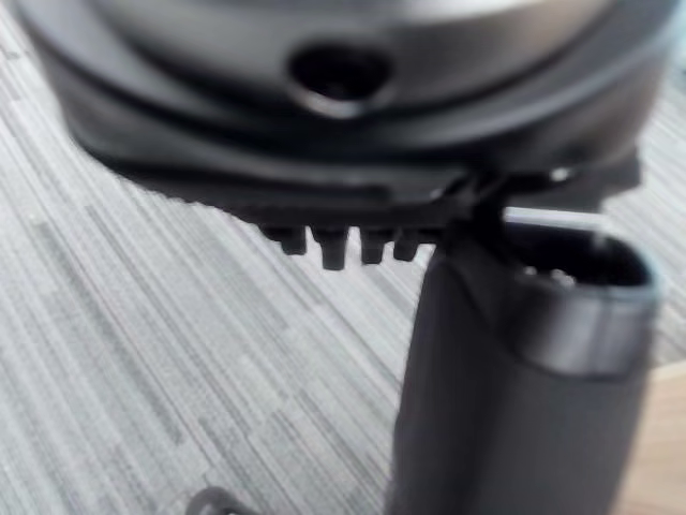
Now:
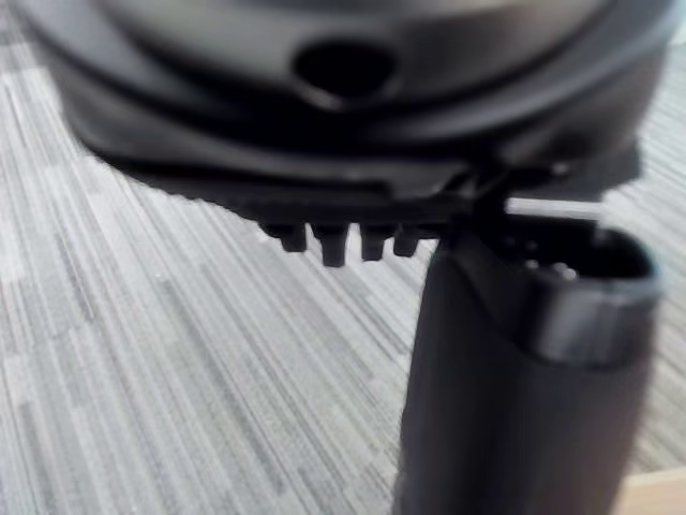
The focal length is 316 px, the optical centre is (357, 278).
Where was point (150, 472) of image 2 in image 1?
[26, 430]
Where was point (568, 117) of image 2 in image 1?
on the gripper
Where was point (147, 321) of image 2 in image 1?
[18, 268]
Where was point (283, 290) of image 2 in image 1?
[189, 237]
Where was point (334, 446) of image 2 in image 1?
[241, 395]
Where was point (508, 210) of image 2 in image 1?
moved
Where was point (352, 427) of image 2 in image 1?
[261, 376]
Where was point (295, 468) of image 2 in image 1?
[195, 418]
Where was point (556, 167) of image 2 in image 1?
on the gripper
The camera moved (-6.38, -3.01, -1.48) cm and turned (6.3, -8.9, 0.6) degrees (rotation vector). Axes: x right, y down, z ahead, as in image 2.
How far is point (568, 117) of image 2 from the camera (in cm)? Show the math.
Match in image 1: it moves with the camera, so can't triangulate
Estimated depth ≈ 4.1 cm
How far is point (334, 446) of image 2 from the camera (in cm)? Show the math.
Match in image 1: (241, 395)
Lens distortion: small
With the camera's turn undone = (241, 395) rotated by (-6.3, 8.9, -0.6) degrees = (291, 431)
Parallax in x = 291 − 334 = -43 px
Pixels from centre = 291 − 357 = -66 px
Depth = (focal length × move right − pixels from centre × move ahead) / parallax = (316 × (-6.38) − (-66) × (-1.48)) / (-43) = (-2016.08 − 97.68) / (-43) = -2113.76 / (-43) = 49.2 cm
